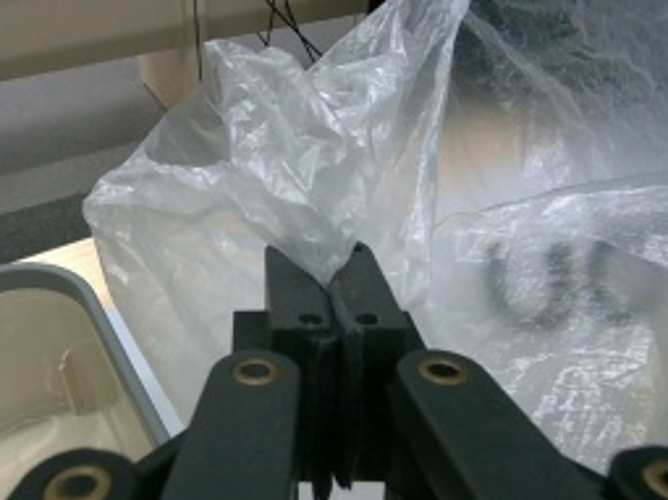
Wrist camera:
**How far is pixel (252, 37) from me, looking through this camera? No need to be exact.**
Somewhere near 162 centimetres.

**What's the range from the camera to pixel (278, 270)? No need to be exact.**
It's 11 centimetres away.

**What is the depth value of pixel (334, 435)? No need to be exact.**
9 centimetres.

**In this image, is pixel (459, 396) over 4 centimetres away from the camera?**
Yes

